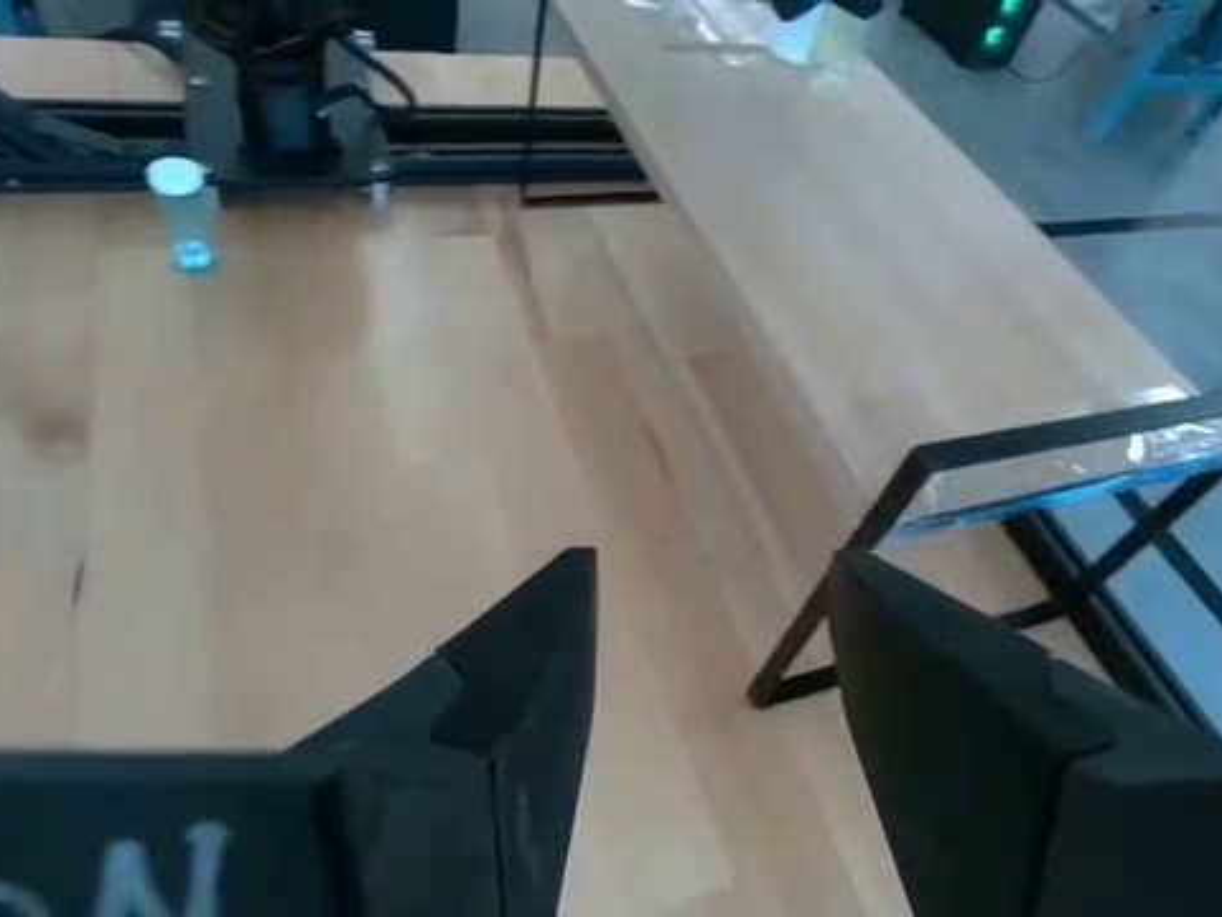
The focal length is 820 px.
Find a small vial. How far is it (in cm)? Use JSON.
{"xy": [179, 179], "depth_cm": 45.0}
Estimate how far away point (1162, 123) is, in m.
3.247
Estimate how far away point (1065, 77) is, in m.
3.306
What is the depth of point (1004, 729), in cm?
6.5
